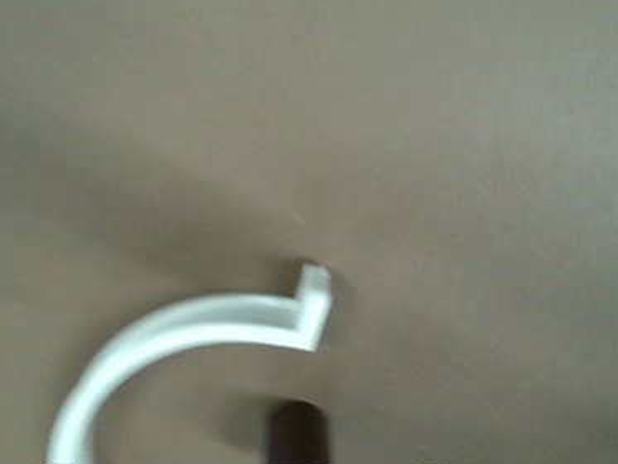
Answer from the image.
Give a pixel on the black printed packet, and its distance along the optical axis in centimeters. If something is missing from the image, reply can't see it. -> can't see it
Estimate the distance between the camera and pixel column 370, row 158. -> ~24.6cm
Where in the image can you see the clip? If something is missing from the image, reply can't see it. -> column 93, row 401
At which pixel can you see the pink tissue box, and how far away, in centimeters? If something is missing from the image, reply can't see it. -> can't see it
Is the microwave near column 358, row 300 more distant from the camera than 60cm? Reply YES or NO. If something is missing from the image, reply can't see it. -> can't see it
I'd like the distance from the camera to pixel column 37, row 179. -> ~24.4cm
